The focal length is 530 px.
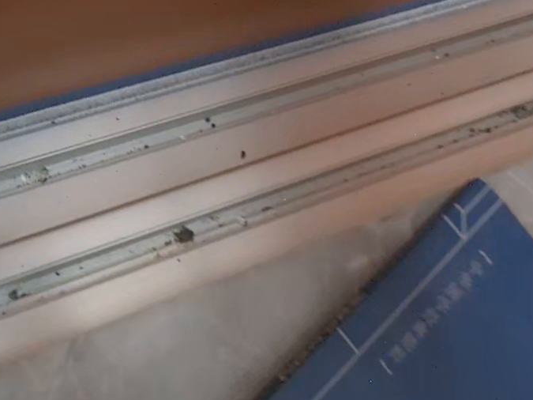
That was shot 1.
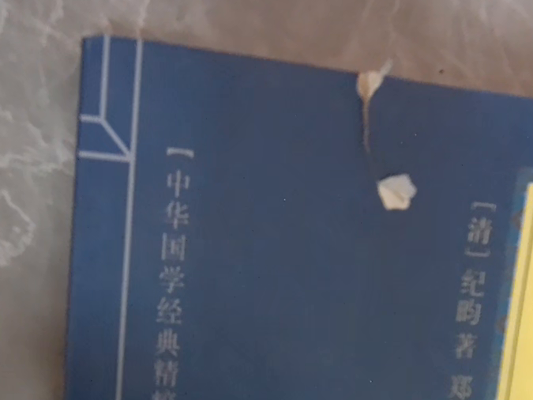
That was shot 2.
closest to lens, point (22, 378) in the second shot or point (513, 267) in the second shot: point (22, 378) in the second shot
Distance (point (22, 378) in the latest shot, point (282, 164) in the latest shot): 6.0cm
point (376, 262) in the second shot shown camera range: 10.3cm
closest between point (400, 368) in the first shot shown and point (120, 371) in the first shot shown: point (120, 371) in the first shot shown
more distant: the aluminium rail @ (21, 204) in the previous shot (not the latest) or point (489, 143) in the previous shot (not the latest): point (489, 143) in the previous shot (not the latest)
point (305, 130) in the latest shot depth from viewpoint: 10.1cm
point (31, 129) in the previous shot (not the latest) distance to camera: 15.2cm
